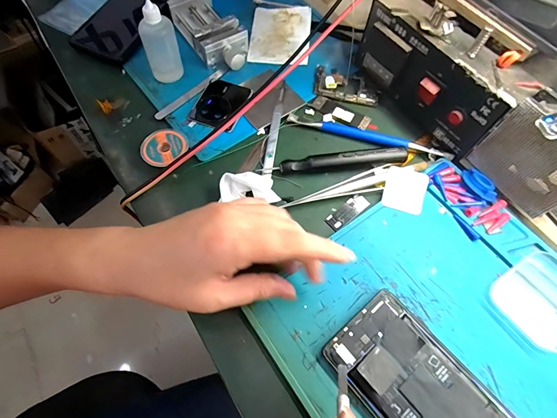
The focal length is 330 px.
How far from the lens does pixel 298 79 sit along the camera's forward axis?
37.6cm

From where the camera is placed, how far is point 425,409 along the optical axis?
0.235m

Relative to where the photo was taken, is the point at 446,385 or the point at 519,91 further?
the point at 519,91

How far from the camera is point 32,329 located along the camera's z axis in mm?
959

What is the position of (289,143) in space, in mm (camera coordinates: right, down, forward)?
(11, -68, 343)

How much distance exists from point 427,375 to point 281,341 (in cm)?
10.7

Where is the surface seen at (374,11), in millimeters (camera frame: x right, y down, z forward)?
(94, -194, 325)

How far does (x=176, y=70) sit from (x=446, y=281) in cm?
34.3

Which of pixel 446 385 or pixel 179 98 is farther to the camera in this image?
pixel 179 98

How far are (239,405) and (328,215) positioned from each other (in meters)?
0.168

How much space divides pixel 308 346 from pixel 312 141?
0.649ft

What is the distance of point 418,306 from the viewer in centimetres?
27.4

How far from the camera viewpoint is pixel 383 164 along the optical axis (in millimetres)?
321

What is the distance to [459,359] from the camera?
0.846 feet

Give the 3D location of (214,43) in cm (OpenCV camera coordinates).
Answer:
(-7.1, -18.3, 35.9)

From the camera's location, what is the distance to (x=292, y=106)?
1.181 ft

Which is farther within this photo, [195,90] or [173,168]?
[195,90]

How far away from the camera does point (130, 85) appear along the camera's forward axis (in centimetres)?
36.7

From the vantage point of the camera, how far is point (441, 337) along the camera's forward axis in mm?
265

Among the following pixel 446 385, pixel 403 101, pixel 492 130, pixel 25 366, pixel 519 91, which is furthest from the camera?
pixel 25 366

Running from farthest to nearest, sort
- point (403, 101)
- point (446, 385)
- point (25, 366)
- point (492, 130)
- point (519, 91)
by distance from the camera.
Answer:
point (25, 366) > point (403, 101) > point (492, 130) > point (519, 91) > point (446, 385)

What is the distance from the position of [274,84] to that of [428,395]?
0.873 ft

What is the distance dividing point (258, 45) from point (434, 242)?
0.296m
